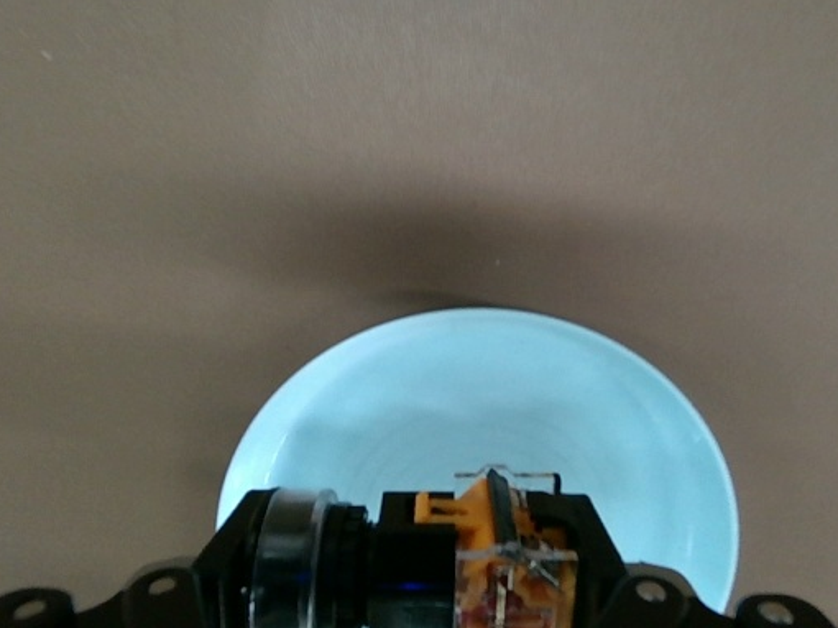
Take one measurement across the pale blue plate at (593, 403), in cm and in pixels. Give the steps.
Actual size ≈ 15.9 cm
Opposite edges: (270, 399), (730, 480)
Size in the image = sqrt((730 - 270)^2 + (480 - 399)^2) = 467 px
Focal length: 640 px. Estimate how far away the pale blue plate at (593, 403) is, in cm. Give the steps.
Depth = focal length * actual size / size in the image = 640 * 15.9 / 467 = 21.8 cm
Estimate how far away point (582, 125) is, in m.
0.211
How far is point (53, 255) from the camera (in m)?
0.219
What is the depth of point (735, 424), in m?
0.235
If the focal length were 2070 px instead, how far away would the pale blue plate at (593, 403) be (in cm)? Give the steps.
Depth = focal length * actual size / size in the image = 2070 * 15.9 / 467 = 70.5 cm
